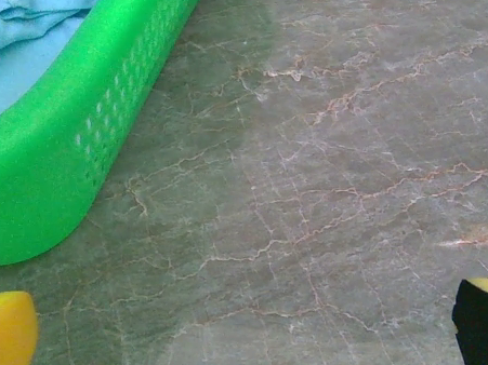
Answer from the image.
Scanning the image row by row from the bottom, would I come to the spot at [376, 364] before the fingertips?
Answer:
yes
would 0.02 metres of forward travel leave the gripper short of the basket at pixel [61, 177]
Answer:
yes
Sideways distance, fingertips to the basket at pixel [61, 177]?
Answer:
left by 63 millimetres
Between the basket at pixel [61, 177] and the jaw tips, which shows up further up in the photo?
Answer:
the basket at pixel [61, 177]
